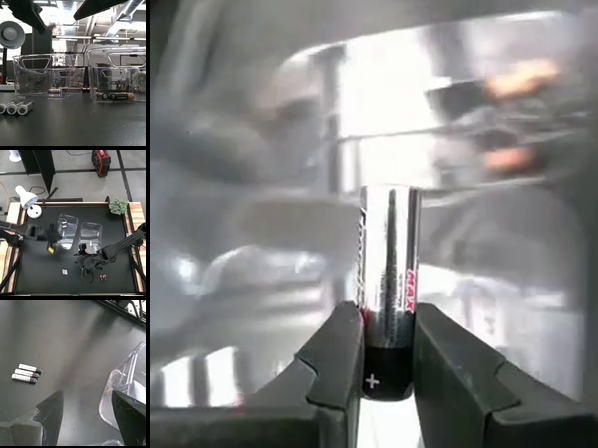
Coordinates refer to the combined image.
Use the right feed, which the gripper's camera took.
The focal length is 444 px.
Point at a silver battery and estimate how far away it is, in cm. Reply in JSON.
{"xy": [387, 260], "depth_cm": 10.3}
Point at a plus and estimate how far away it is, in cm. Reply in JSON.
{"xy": [387, 362], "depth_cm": 9.9}
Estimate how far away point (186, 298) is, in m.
0.359
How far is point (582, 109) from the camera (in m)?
0.310
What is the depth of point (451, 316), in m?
0.287
